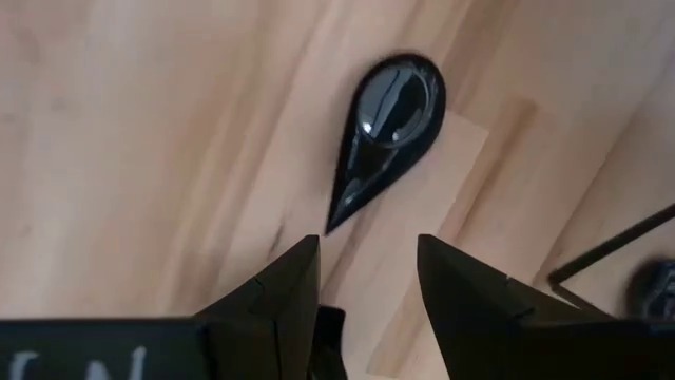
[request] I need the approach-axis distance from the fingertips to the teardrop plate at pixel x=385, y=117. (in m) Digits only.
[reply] 0.068
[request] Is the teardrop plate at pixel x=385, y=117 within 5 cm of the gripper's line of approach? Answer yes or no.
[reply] Yes.
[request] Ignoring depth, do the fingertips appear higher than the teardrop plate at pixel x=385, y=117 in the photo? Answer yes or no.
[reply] No.
